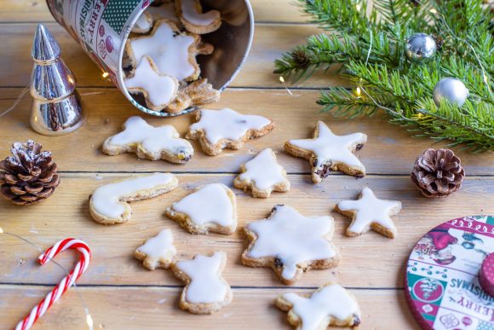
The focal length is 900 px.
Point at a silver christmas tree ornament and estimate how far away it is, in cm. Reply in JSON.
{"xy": [53, 89], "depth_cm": 75.1}
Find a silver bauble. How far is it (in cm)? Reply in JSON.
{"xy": [450, 91], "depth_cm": 73.5}
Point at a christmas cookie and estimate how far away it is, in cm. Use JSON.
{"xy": [290, 243], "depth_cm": 68.4}
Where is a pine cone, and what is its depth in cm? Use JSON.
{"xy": [438, 173], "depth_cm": 72.0}
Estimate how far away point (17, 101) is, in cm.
81.0
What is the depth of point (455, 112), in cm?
72.8
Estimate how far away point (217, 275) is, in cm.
66.7
